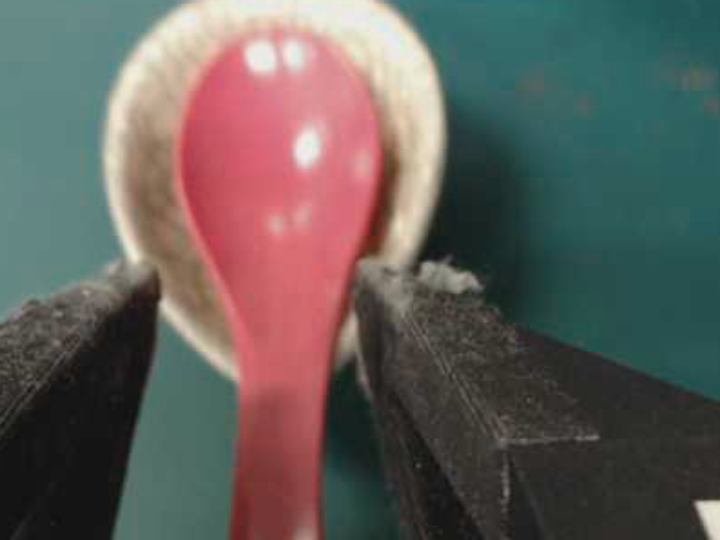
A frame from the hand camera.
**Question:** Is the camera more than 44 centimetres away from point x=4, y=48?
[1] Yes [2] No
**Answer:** [2] No

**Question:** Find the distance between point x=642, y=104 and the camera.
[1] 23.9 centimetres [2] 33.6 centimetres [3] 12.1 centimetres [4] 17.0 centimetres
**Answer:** [1] 23.9 centimetres

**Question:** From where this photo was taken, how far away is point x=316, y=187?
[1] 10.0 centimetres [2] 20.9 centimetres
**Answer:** [2] 20.9 centimetres

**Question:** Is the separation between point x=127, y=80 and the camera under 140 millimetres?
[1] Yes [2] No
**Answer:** [2] No

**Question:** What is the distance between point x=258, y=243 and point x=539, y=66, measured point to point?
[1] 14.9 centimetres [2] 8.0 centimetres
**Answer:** [2] 8.0 centimetres

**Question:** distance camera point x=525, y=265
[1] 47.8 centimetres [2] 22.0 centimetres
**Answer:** [2] 22.0 centimetres

